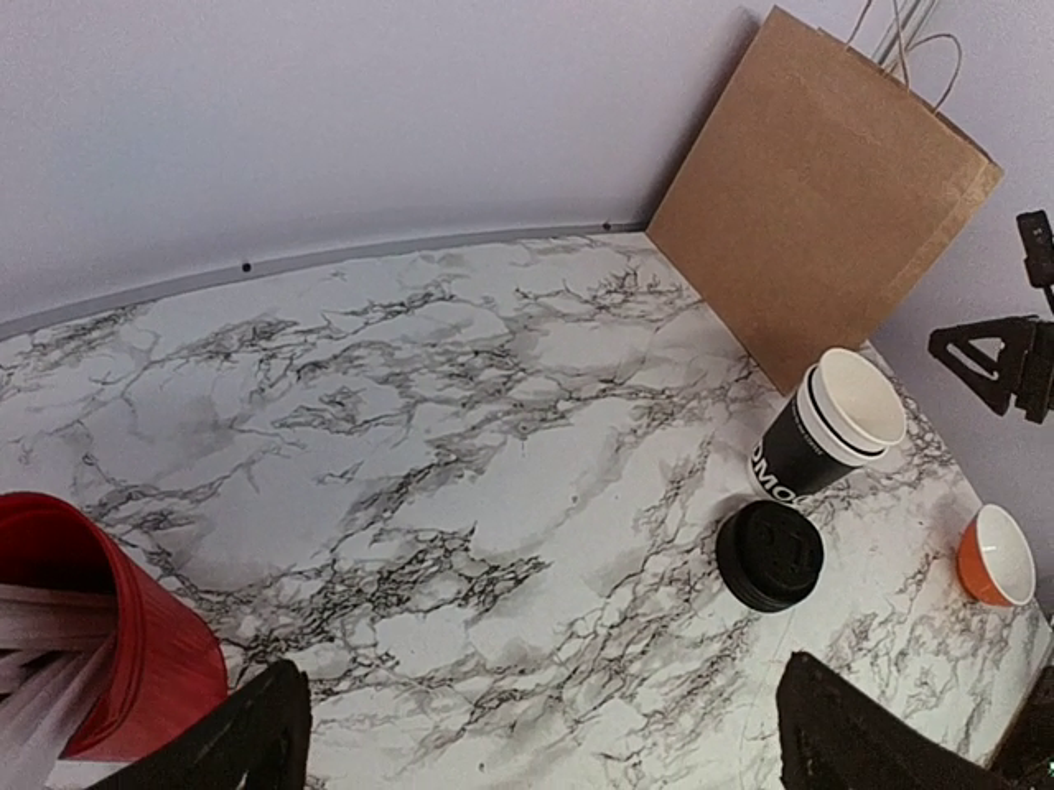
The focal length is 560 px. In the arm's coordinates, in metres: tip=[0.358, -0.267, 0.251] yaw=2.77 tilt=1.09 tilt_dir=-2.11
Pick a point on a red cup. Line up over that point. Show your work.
Red cup: at (170, 670)
Where the gripper would land: (422, 734)
Gap right in the picture: about -0.120 m
Gap up in the picture: about 0.006 m
Picture right, in the arm's axes = (cos(yaw), sin(yaw)) = (cos(2.77), sin(2.77)) = (-0.932, 0.363)
Picture up, in the arm's axes = (-sin(yaw), cos(yaw)) = (-0.363, -0.932)
Move = gap right * picture right + gap up * picture up = -0.120 * (-0.932, 0.363) + 0.006 * (-0.363, -0.932) = (0.110, -0.049) m
Goal = tip + move = (0.358, -0.267) + (0.110, -0.049) = (0.468, -0.316) m
Distance to move = sqrt(0.110^2 + (-0.049)^2) = 0.120 m
Lined up before the move (within 0.02 m)? 0.120 >= 0.02, so no
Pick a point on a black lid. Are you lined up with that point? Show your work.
Black lid: at (769, 547)
Where the gripper would land: (422, 734)
Gap right in the picture: about 0.243 m
Gap up in the picture: about 0.128 m
Picture right, in the arm's axes = (cos(yaw), sin(yaw)) = (cos(2.77), sin(2.77)) = (-0.932, 0.363)
Picture up, in the arm's axes = (-sin(yaw), cos(yaw)) = (-0.363, -0.932)
Move = gap right * picture right + gap up * picture up = 0.243 * (-0.932, 0.363) + 0.128 * (-0.363, -0.932) = (-0.273, -0.031) m
Goal = tip + move = (0.358, -0.267) + (-0.273, -0.031) = (0.085, -0.298) m
Distance to move = sqrt((-0.273)^2 + (-0.031)^2) = 0.275 m
Lined up (within 0.02 m)? 0.275 >= 0.02, so no
